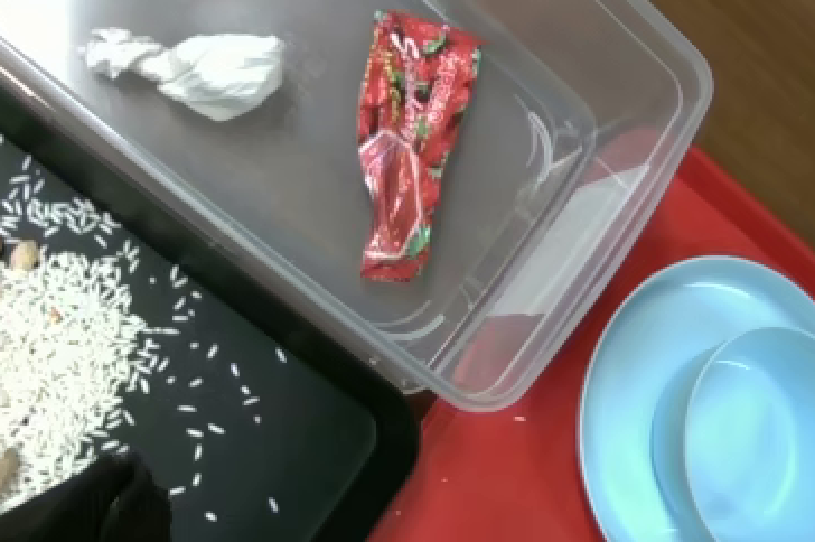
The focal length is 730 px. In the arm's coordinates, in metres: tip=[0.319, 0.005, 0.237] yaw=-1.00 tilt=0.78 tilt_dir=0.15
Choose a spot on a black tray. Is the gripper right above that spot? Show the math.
Black tray: pixel (323, 424)
Where the gripper would land: (300, 435)
Offset right in the image: about 0.010 m
Offset up in the image: about 0.004 m
Image right, in the arm's axes = (cos(yaw), sin(yaw)) = (cos(-1.00), sin(-1.00)) = (0.540, -0.841)
Image up, in the arm's axes = (-sin(yaw), cos(yaw)) = (0.841, 0.540)
Move = offset right * image right + offset up * image up = 0.010 * (0.540, -0.841) + 0.004 * (0.841, 0.540) = (0.009, -0.006) m
New position = tip + move = (0.319, 0.005) + (0.009, -0.006) = (0.328, -0.001) m
Distance to move = sqrt(0.009^2 + (-0.006)^2) = 0.011 m
Lined up (within 0.02 m)? 0.011 < 0.02, so yes
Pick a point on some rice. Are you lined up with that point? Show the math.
Rice: pixel (23, 332)
Where the gripper would land: (300, 435)
Offset right in the image: about -0.109 m
Offset up in the image: about 0.039 m
Image right, in the arm's axes = (cos(yaw), sin(yaw)) = (cos(-1.00), sin(-1.00)) = (0.540, -0.841)
Image up, in the arm's axes = (-sin(yaw), cos(yaw)) = (0.841, 0.540)
Move = offset right * image right + offset up * image up = -0.109 * (0.540, -0.841) + 0.039 * (0.841, 0.540) = (-0.026, 0.113) m
New position = tip + move = (0.319, 0.005) + (-0.026, 0.113) = (0.293, 0.118) m
Distance to move = sqrt((-0.026)^2 + 0.113^2) = 0.116 m
Lined up (within 0.02 m)? 0.116 >= 0.02, so no
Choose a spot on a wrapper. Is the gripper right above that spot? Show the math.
Wrapper: pixel (406, 142)
Where the gripper would land: (300, 435)
Offset right in the image: about 0.037 m
Offset up in the image: about 0.135 m
Image right, in the arm's axes = (cos(yaw), sin(yaw)) = (cos(-1.00), sin(-1.00)) = (0.540, -0.841)
Image up, in the arm's axes = (-sin(yaw), cos(yaw)) = (0.841, 0.540)
Move = offset right * image right + offset up * image up = 0.037 * (0.540, -0.841) + 0.135 * (0.841, 0.540) = (0.134, 0.042) m
New position = tip + move = (0.319, 0.005) + (0.134, 0.042) = (0.453, 0.047) m
Distance to move = sqrt(0.134^2 + 0.042^2) = 0.140 m
Lined up (within 0.02 m)? 0.140 >= 0.02, so no
